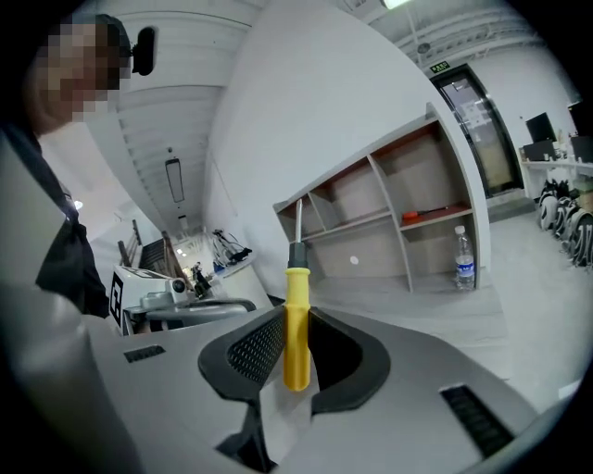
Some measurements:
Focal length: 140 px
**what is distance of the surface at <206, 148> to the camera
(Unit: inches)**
About 66.1 inches

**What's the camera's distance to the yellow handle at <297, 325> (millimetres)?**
About 99 millimetres

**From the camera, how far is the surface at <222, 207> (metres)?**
About 1.940 metres

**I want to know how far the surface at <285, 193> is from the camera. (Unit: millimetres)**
About 910 millimetres

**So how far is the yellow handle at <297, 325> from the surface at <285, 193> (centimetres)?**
About 89.6 centimetres

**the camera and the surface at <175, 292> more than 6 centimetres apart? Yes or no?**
Yes

